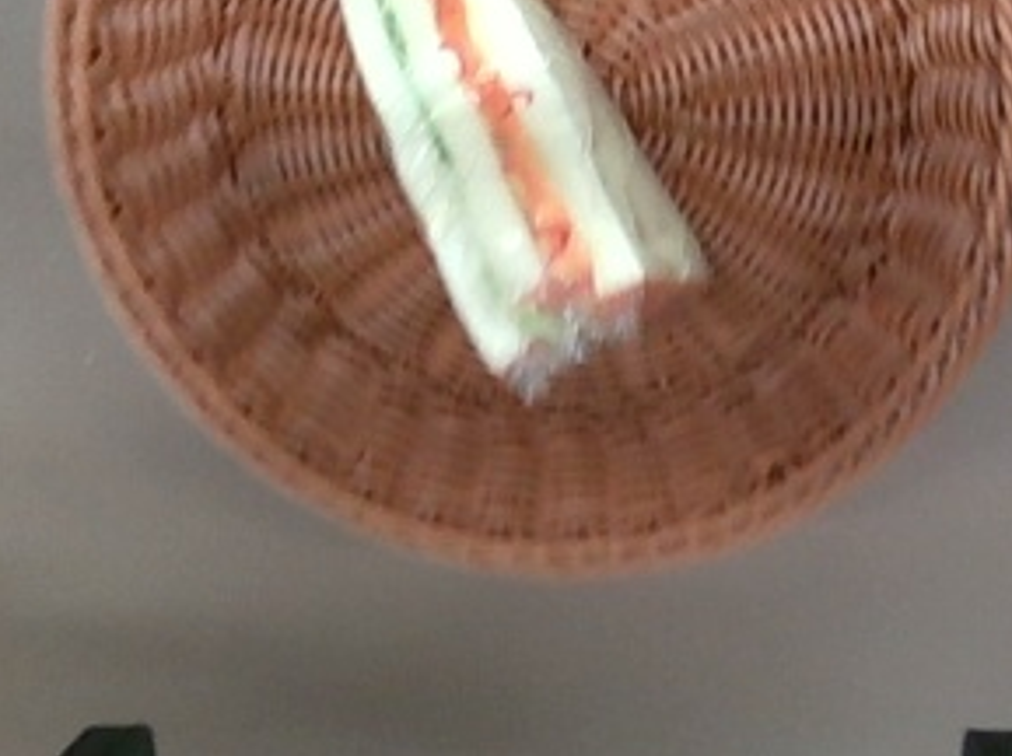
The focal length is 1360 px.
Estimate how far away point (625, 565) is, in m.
0.44
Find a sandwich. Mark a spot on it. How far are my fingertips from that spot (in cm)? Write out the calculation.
Where the fingertips would meet: pixel (570, 747), depth ≈ 16.3 cm
Sandwich: pixel (513, 131), depth ≈ 35.3 cm
Ahead = object depth - fingertip depth = 35.3 - 16.3 = 19.0 cm
Right of the fingertips ≈ -2.9 cm
Down from the fingertips ≈ -9.9 cm
Total distance = √(ahead² + right² + down²) = √(19.0² + (-2.9)² + (-9.9)²) = 21.6 cm
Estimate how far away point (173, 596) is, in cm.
50.9
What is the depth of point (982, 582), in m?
0.50
